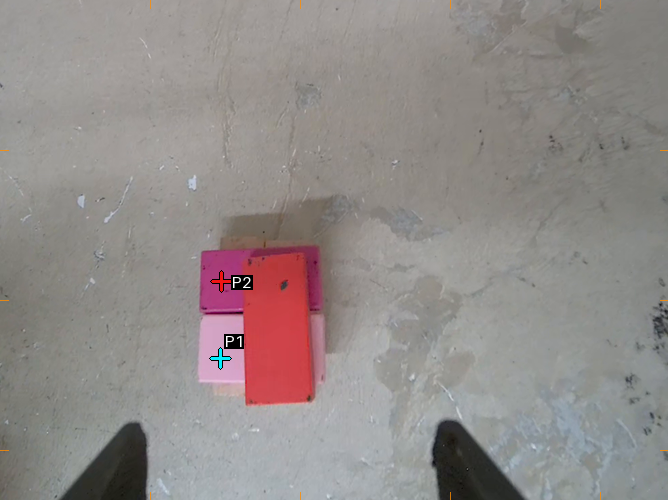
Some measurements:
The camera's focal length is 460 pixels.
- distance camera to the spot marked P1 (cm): 21.8
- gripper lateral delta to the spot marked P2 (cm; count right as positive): -3.0
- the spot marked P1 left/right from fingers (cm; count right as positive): -3.0
